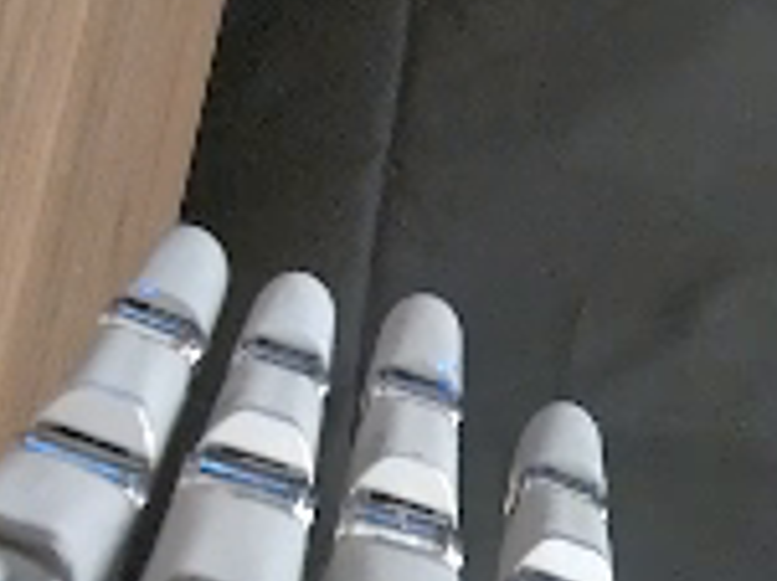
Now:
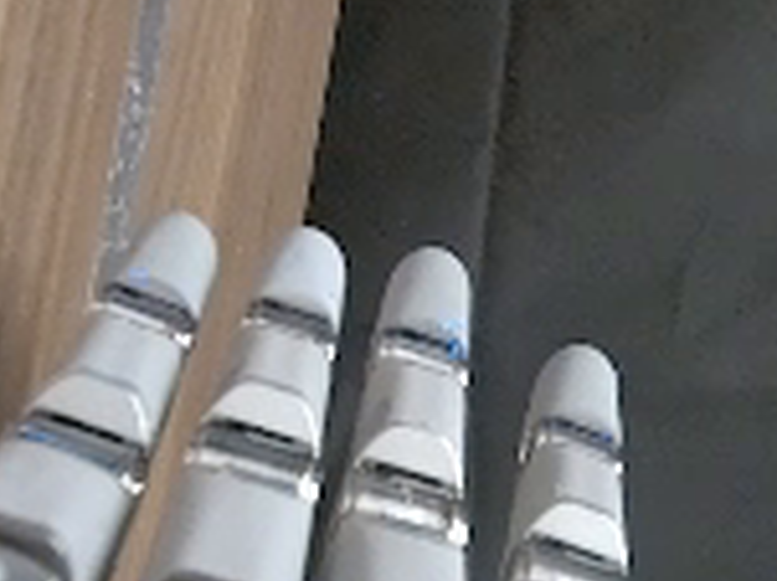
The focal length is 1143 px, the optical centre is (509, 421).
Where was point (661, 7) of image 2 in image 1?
[566, 26]
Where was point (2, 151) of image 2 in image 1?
out of view
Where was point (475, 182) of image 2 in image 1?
[364, 201]
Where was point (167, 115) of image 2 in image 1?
out of view
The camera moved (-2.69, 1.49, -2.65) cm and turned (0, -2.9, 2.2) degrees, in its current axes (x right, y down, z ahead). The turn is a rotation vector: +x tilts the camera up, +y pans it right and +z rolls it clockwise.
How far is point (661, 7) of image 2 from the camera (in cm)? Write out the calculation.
In image 1: (566, 26)
Lens distortion: small, but non-square pixels can throw off triangulation
Estimated depth ~ 54.8 cm
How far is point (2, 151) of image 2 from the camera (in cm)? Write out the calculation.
In image 1: out of view, so can't triangulate
Estimated depth ~ 19.2 cm
